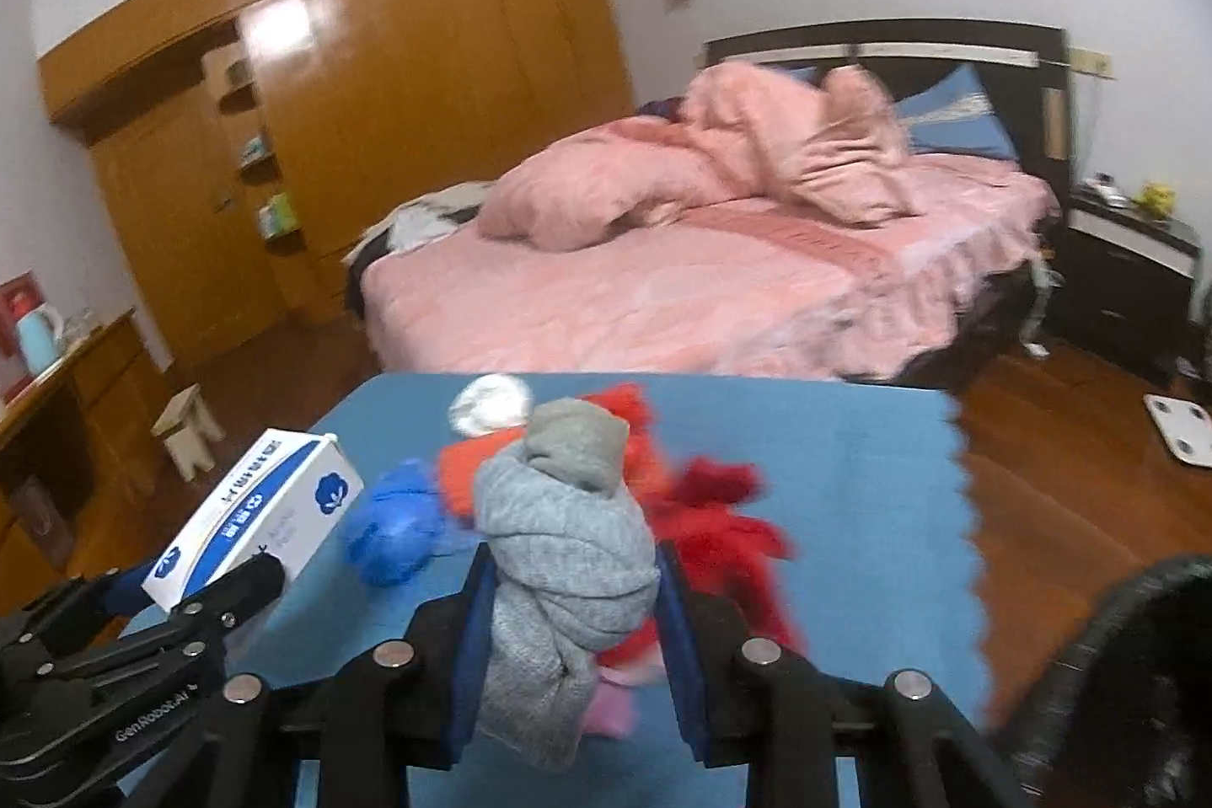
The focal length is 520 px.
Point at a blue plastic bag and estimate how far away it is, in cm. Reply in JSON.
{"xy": [394, 527], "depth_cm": 29.6}
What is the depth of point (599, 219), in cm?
92.8
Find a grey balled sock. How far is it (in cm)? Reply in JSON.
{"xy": [567, 548], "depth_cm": 10.3}
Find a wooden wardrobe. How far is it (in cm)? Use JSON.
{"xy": [373, 119], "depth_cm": 242.7}
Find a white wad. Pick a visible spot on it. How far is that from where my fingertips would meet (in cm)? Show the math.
Where the fingertips would meet: pixel (579, 566), depth ≈ 12.9 cm
White wad: pixel (491, 401), depth ≈ 39.8 cm
Forward = object depth - fingertip depth = 39.8 - 12.9 = 26.9 cm
Right of the fingertips ≈ -6.6 cm
Down from the fingertips ≈ -5.4 cm
Straight-line distance = √(forward² + right² + down²) = √(26.9² + (-6.6)² + (-5.4)²) = 28.2 cm
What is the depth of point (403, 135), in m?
2.556
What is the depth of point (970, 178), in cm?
105.3
